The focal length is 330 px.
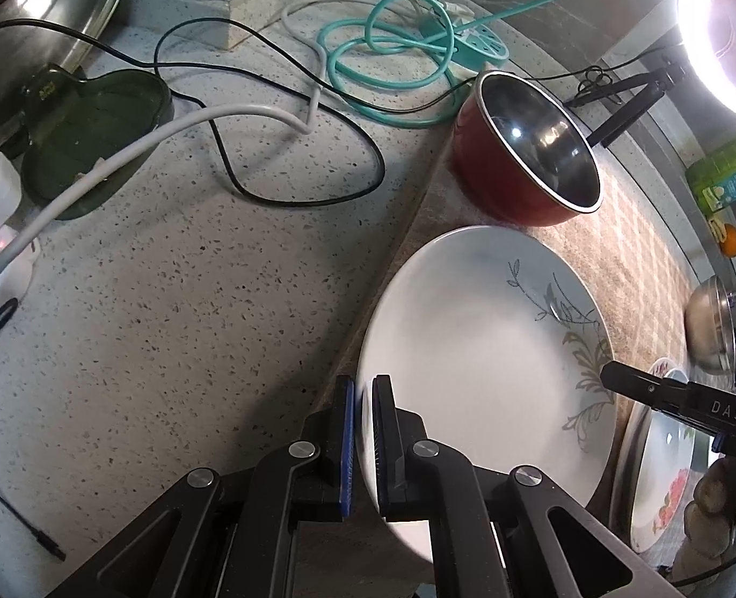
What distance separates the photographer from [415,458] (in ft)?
0.25

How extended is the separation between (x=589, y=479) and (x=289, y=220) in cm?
25.4

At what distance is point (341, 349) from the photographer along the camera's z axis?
0.599ft

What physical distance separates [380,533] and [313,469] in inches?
4.14

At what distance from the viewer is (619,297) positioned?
0.24 meters

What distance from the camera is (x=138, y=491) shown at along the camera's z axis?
0.13 m

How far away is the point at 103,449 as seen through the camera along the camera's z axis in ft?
0.42

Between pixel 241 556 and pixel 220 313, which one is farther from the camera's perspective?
pixel 220 313

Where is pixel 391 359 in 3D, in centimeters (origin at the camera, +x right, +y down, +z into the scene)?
(1.1, 2.7, 14.7)

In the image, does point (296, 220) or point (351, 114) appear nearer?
point (296, 220)

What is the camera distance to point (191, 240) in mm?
173

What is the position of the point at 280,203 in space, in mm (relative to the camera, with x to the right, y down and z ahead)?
(-54, -59, 192)

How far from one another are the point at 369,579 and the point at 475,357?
14.1 cm

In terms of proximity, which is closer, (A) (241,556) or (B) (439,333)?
(A) (241,556)

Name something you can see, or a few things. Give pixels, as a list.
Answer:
- dark green dish [96,141]
- small steel bowl [708,324]

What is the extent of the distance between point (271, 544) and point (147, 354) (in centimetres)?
14.7

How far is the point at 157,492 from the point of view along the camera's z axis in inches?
5.20

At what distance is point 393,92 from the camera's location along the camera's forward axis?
254mm
